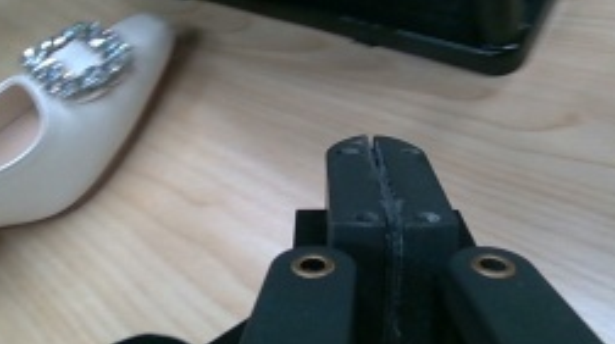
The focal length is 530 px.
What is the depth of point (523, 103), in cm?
20.5
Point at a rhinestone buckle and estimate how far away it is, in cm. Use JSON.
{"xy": [76, 84], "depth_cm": 23.0}
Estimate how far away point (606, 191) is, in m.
0.18
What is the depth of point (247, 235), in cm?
21.5
